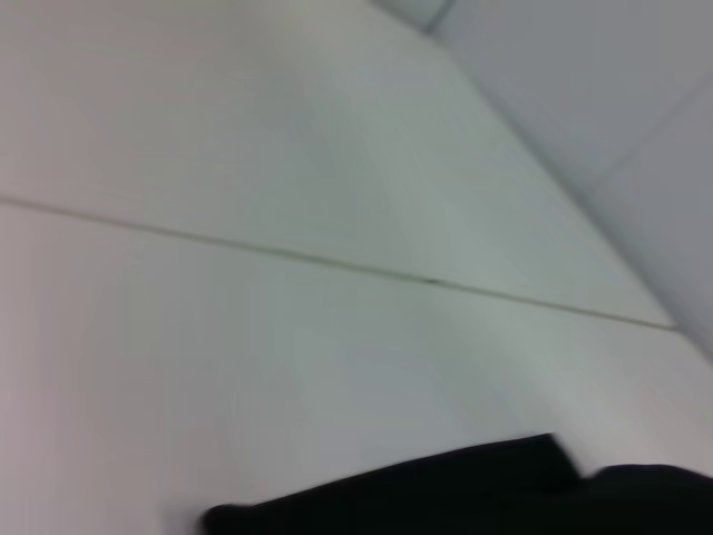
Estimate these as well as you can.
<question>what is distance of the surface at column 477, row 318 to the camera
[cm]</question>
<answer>46.4 cm or so.</answer>
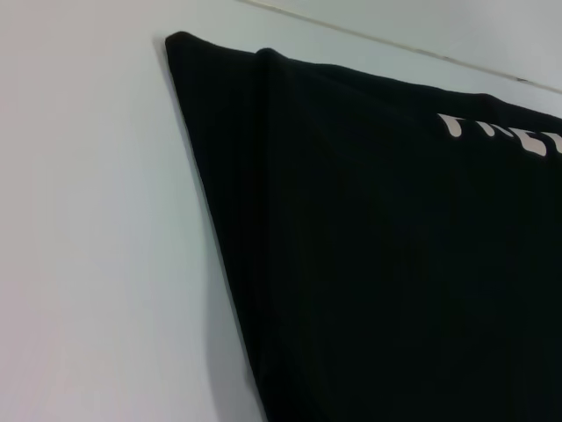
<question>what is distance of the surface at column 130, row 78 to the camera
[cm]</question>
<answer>25.1 cm or so.</answer>
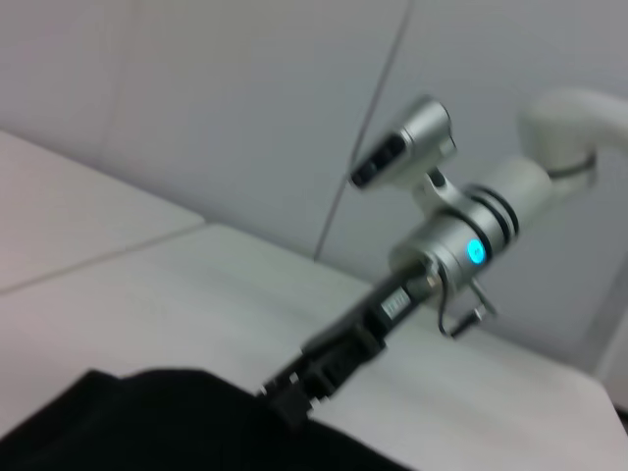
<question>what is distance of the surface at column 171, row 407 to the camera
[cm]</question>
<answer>38.2 cm or so.</answer>
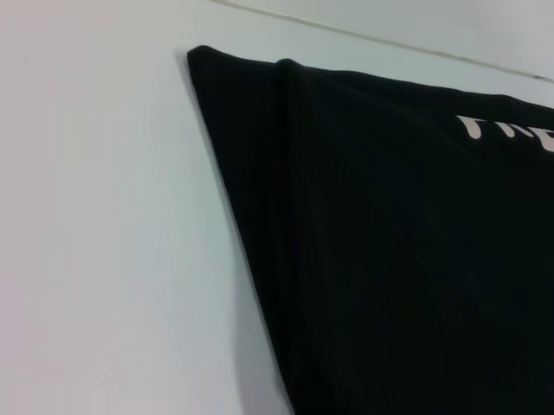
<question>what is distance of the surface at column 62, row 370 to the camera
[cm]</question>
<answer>17.1 cm or so.</answer>
